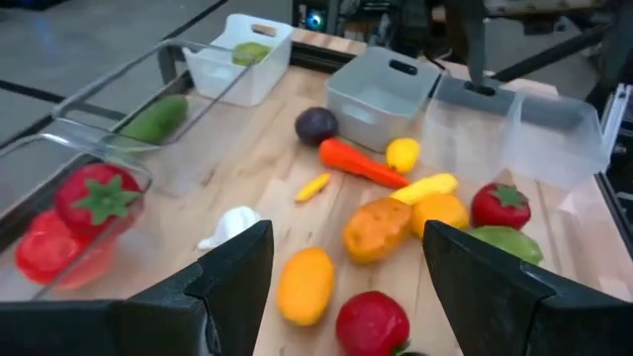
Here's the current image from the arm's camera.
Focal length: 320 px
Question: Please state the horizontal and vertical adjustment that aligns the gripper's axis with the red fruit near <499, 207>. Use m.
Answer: right by 0.208 meters / down by 0.106 meters

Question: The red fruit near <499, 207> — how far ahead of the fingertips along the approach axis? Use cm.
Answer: 25.8 centimeters

